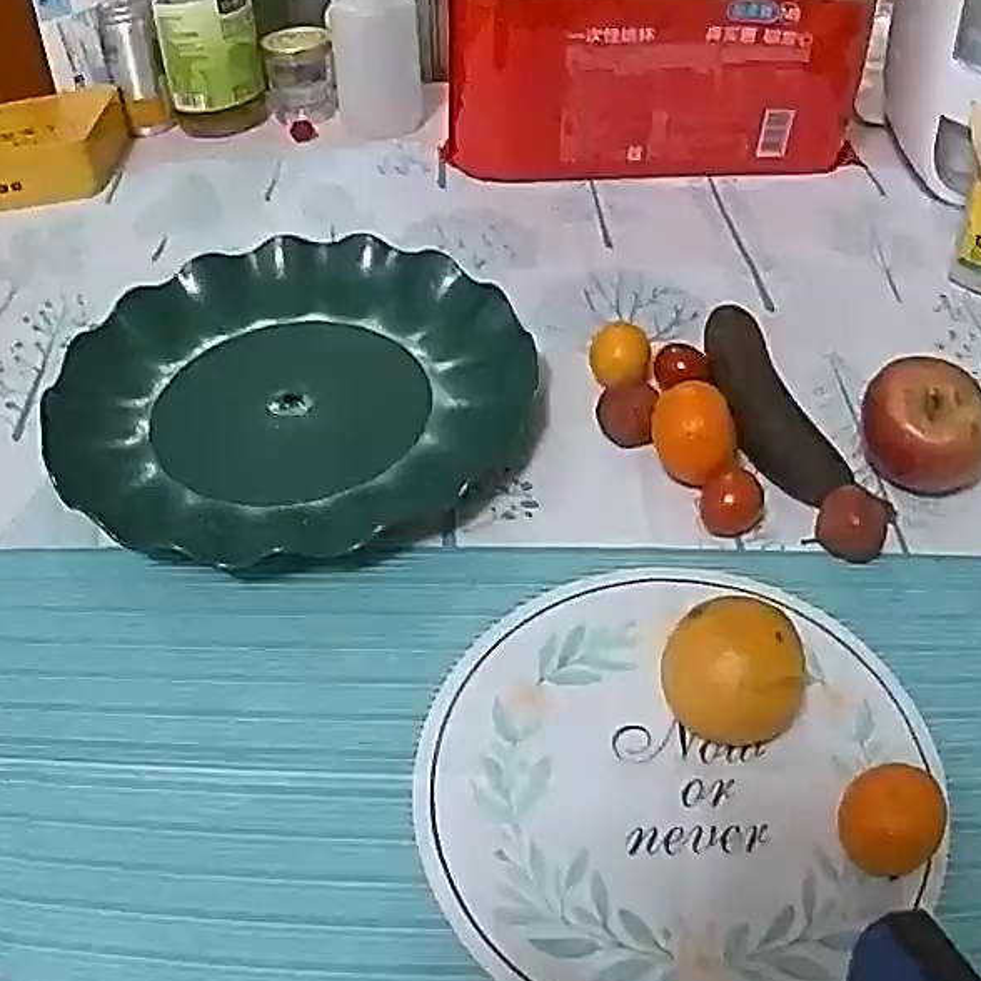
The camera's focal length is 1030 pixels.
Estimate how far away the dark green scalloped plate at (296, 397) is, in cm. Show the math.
Real size ≈ 24.5 cm
Opposite edges: (46, 461), (532, 343)
Apparent size = √((532 - 46)² + (461 - 343)²) = 500 px
Depth = focal length · real size / apparent size = 1030 · 24.5 / 500 = 50.5 cm
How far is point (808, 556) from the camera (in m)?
0.435
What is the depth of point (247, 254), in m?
0.555
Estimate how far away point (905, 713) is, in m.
0.384
